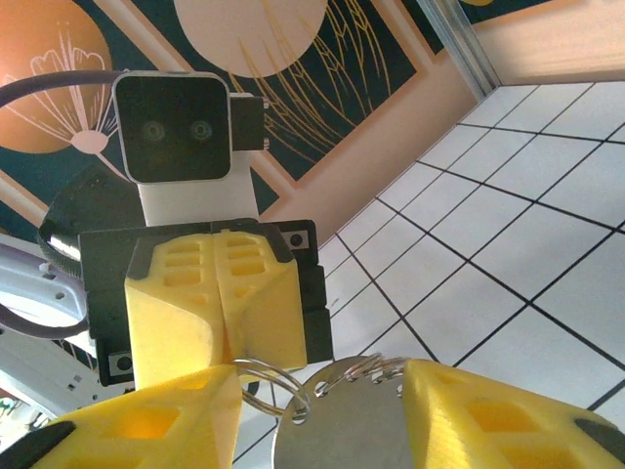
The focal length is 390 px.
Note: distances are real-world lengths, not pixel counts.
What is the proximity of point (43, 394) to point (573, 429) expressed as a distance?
0.479m

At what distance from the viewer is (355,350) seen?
46.8 cm

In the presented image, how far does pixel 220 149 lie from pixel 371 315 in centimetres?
37.6

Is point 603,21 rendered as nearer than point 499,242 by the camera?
No

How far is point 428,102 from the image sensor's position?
2.432ft

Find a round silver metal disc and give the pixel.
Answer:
[342,436]

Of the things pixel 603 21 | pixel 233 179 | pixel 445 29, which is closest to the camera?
pixel 233 179

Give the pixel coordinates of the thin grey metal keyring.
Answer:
(266,378)

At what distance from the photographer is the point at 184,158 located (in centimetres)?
16.0

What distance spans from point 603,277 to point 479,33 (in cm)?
52.9

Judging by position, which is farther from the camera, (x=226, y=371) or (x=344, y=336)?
(x=344, y=336)

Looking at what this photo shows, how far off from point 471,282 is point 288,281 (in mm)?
354

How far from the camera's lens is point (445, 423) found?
0.213ft

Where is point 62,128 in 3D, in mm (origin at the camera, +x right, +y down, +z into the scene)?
(-419, -184, 639)

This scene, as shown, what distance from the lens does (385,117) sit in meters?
0.735

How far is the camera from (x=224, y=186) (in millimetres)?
170

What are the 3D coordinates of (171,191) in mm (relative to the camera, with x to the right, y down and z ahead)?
(-60, -20, 164)

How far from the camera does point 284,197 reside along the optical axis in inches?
29.43

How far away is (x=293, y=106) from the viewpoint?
2.297ft
